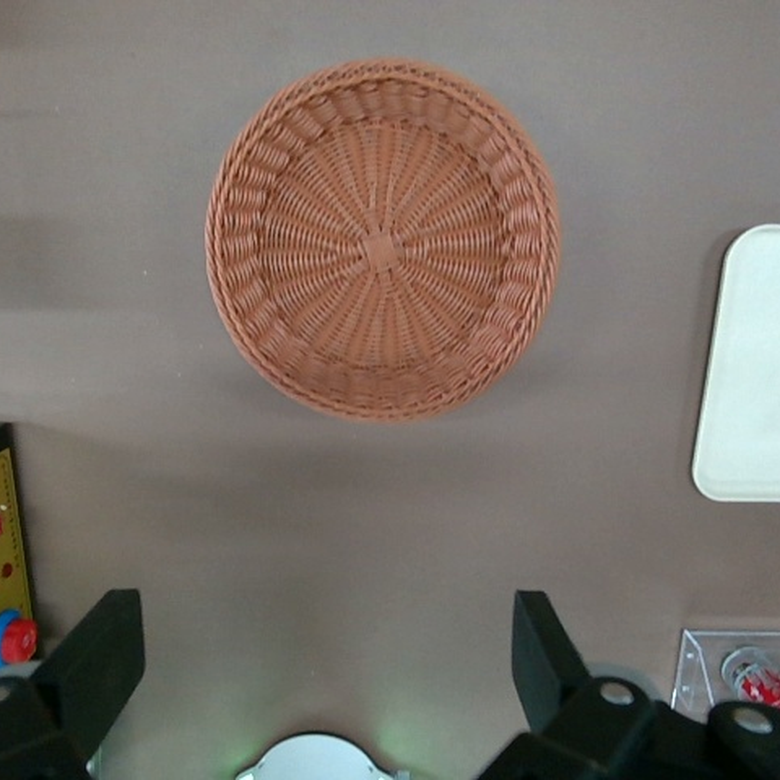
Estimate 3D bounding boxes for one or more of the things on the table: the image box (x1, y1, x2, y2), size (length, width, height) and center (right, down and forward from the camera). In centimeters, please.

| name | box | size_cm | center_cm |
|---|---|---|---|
| round wicker basket | [206, 60, 559, 421] | [28.5, 28.2, 5.8] | [-0.8, -12.1, 55.0] |

